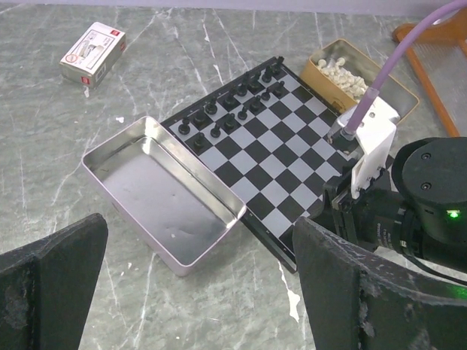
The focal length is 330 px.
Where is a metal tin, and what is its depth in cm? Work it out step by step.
Location: (169, 196)
Edge pixels: (109, 138), (215, 244)
Span in the image = sqrt((215 - 109)**2 + (244 - 138)**2) = 150 px
True span ~ 19.8 cm
Depth = focal length * true span / span in the image = 330 * 19.8 / 150 = 43.6 cm
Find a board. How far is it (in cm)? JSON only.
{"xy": [271, 157], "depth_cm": 49.4}
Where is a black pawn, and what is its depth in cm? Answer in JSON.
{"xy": [183, 128], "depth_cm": 48.6}
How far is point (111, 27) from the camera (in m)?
0.58
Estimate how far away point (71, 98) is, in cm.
49.4
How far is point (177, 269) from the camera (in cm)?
38.0
